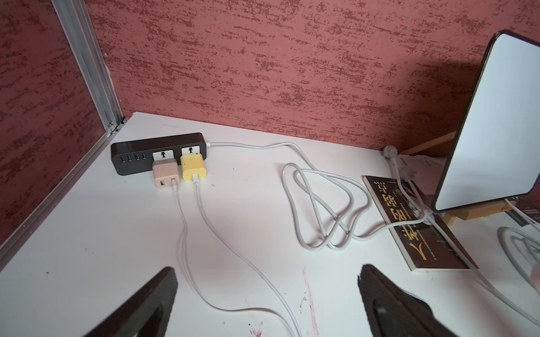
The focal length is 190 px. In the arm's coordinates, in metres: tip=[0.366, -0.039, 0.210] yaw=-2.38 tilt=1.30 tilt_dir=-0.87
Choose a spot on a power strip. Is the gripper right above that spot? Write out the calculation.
Power strip: at (140, 154)
Going straight down, the gripper lands: below the picture
Offset right in the picture ~ -0.197 m
Offset up in the picture ~ 0.227 m
Picture right, in the arm's axes = (cos(yaw), sin(yaw)) = (cos(-2.38), sin(-2.38)) = (-0.724, -0.690)
Picture up, in the arm's axes = (-sin(yaw), cos(yaw)) = (0.690, -0.724)
Move = offset right * picture right + offset up * picture up = -0.197 * (-0.724, -0.690) + 0.227 * (0.690, -0.724) = (0.299, -0.028) m
Goal = tip + move = (0.366, -0.039) + (0.299, -0.028) = (0.665, -0.067) m
Length of the move = sqrt(0.299**2 + (-0.028)**2) = 0.300 m
Lined up (within 0.02 m)? 0.300 >= 0.02, so no
